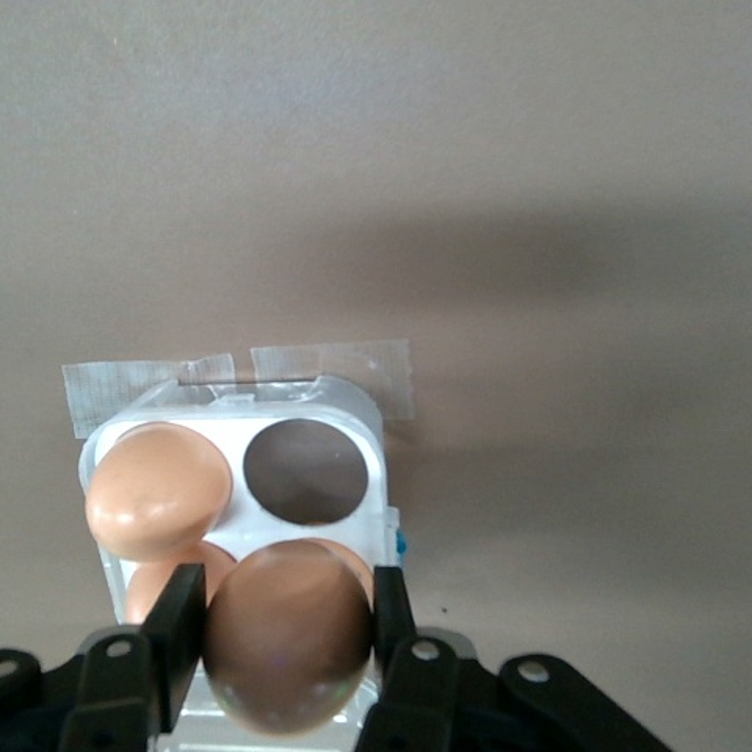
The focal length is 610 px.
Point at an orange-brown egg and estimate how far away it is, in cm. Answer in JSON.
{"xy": [159, 492], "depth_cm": 18.0}
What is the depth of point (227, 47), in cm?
18.5
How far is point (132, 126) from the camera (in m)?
0.196
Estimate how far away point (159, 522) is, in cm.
18.1
